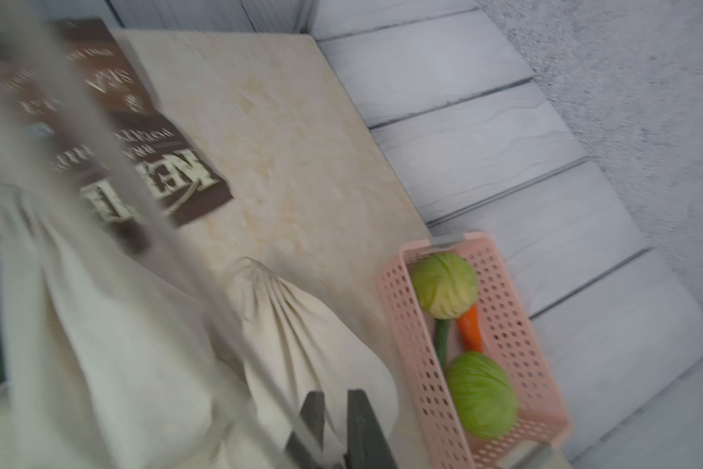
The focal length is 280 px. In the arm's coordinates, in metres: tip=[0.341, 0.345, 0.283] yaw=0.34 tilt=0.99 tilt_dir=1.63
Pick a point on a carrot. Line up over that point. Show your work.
Carrot: pixel (469, 339)
Going straight down, the gripper lands at: (243, 391)
Offset right in the picture ≈ 0.335 m
Offset up in the picture ≈ 0.072 m
Picture right, in the arm's axes = (cos(yaw), sin(yaw)) = (cos(0.34), sin(0.34)) = (0.943, 0.333)
Picture up, in the arm's axes = (-sin(yaw), cos(yaw)) = (-0.333, 0.943)
Move = offset right · picture right + offset up · picture up = 0.335 · (0.943, 0.333) + 0.072 · (-0.333, 0.943) = (0.292, 0.179) m
Goal = tip + move = (0.341, 0.345) + (0.292, 0.179) = (0.633, 0.524) m
Distance to move = √(0.292² + 0.179²) = 0.342 m
Lined up already (within 0.02 m)? 0.342 ≥ 0.02, so no
